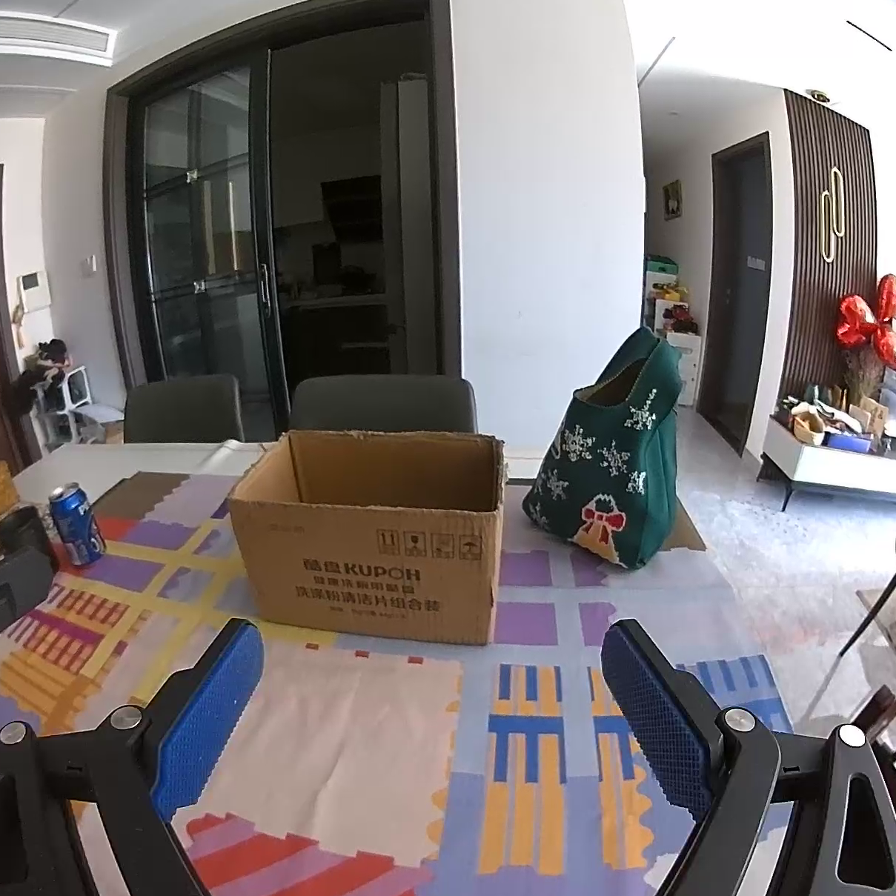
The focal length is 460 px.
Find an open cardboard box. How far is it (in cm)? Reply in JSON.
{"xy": [375, 545], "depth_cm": 35.4}
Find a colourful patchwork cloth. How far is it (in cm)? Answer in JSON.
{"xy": [353, 722], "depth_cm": 33.3}
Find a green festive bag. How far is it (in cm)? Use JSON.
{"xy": [612, 470], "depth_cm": 45.4}
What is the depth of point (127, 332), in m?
1.637
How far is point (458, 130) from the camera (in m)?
1.096
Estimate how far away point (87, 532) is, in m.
0.493
